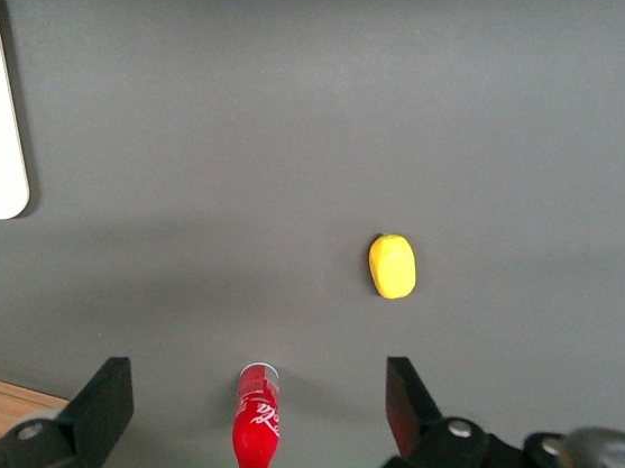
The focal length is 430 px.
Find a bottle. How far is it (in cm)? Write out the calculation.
Pixel: (255, 436)
Endpoints: (233, 424), (278, 424)
Size in pixels = 278 - 233 = 45 px
Physical size ~ 5.1 cm
Distance = focal length * physical size / size in pixels = 430 * 5.1 / 45 = 48.7 cm
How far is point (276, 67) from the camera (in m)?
0.492
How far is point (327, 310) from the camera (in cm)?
56.5
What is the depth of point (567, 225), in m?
0.549
